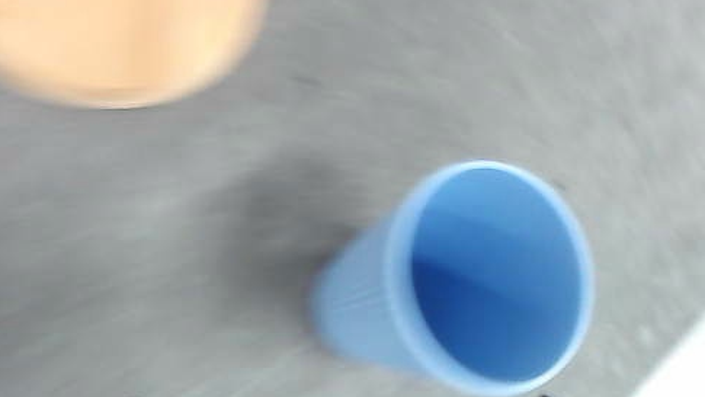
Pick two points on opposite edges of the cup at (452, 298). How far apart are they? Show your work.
Actual size ~ 8.1 cm
Edge pixels: (430, 375), (492, 162)
Apparent size = sqrt((492 - 430)**2 + (375 - 162)**2) = 222 px
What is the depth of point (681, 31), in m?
0.466
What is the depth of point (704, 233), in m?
0.440
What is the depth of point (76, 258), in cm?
28.4
